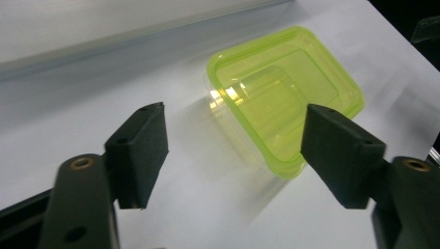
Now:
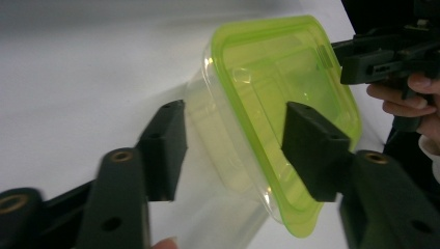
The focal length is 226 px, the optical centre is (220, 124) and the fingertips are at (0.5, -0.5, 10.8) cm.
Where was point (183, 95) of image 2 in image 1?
[204, 104]
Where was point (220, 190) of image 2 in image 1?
[240, 163]
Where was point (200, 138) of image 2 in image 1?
[221, 130]
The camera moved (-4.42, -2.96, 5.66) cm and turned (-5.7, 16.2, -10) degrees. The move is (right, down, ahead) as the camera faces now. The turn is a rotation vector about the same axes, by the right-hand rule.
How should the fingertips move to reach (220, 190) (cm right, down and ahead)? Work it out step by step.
Same point in image 1: (240, 163)
Lens distortion: small
Without the rotation = (240, 163) rotated by (5.7, -16.2, 10) degrees = (171, 138)
Parallax in y = 138 − 190 = -52 px
Pixels from centre = 138 − 124 = 14 px
Depth = (focal length × move down − pixels from centre × move ahead) / parallax = (226 × (-2.96) − 14 × 5.66) / (-52) = (-668.96 − 79.24) / (-52) = -748.2 / (-52) = 14.4 cm
Right of the camera = (x − centre x) × depth / focal length = (220 − 220) × 14.4 / 226 = 0.0 cm
Down from the camera = (y − centre y) × depth / focal length = (190 − 124) × 14.4 / 226 = 4.2 cm
Offset = (right, down, depth) − fingertips = (0.0, 4.2, 14.4) − (0.5, -0.5, 10.8) = (-0.5, 4.7, 3.6) cm
Would the fingertips close on that exact spot? no
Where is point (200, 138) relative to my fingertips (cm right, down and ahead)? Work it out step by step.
Same point in image 1: (221, 130)
Lens distortion: small
Without the rotation = (221, 130) rotated by (5.7, -16.2, 10) degrees = (157, 102)
Parallax in x = 157 − 200 = -43 px
Pixels from centre = 157 − 220 = -63 px
Depth = (focal length × move right − pixels from centre × move ahead) / parallax = (226 × (-4.42) − (-63) × 5.66) / (-43) = (-998.92 − (-356.58)) / (-43) = -642.34 / (-43) = 14.9 cm
Right of the camera = (x − centre x) × depth / focal length = (200 − 220) × 14.9 / 226 = -1.3 cm
Down from the camera = (y − centre y) × depth / focal length = (138 − 124) × 14.9 / 226 = 0.9 cm
Offset = (right, down, depth) − fingertips = (-1.3, 0.9, 14.9) − (0.5, -0.5, 10.8) = (-1.8, 1.4, 4.1) cm
Would the fingertips close on that exact spot? no
